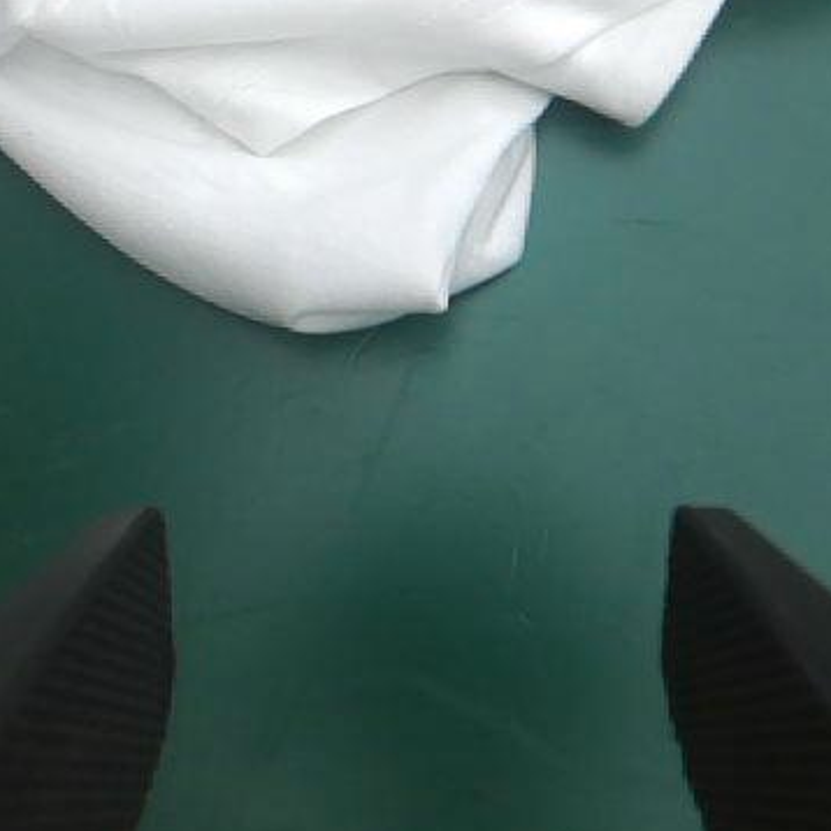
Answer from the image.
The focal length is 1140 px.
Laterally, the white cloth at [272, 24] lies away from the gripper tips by 2.9 cm left.
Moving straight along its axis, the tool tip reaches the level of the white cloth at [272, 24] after 14.8 cm.
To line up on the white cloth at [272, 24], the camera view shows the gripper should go up.
